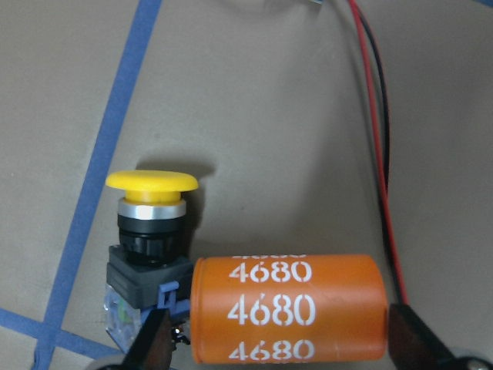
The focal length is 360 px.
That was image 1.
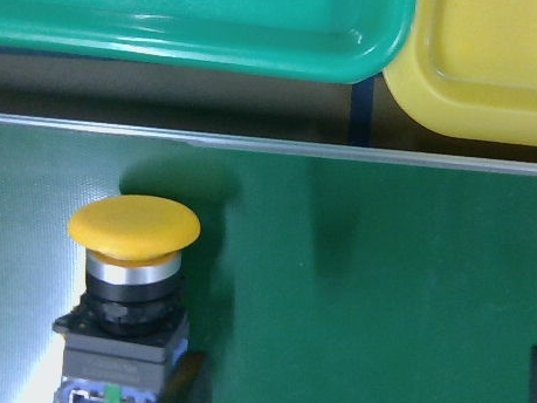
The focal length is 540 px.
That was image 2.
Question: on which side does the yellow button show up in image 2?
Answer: left

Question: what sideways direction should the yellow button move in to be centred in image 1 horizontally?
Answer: right

